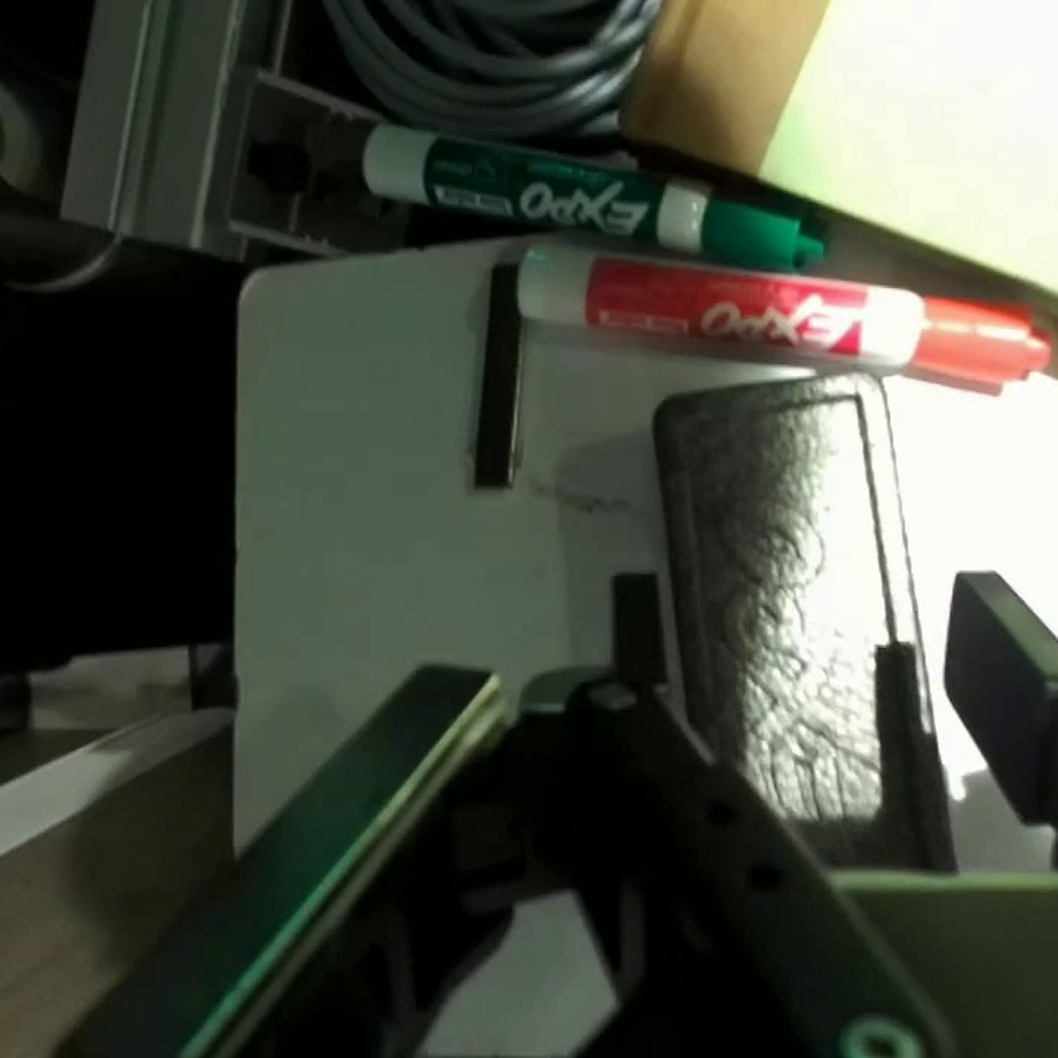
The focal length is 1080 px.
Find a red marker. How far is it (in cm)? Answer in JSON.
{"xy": [845, 325], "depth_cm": 23.6}
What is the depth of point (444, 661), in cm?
26.4
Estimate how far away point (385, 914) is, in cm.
9.7
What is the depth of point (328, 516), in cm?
27.4
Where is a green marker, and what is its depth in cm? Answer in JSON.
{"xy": [434, 171], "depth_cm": 26.9}
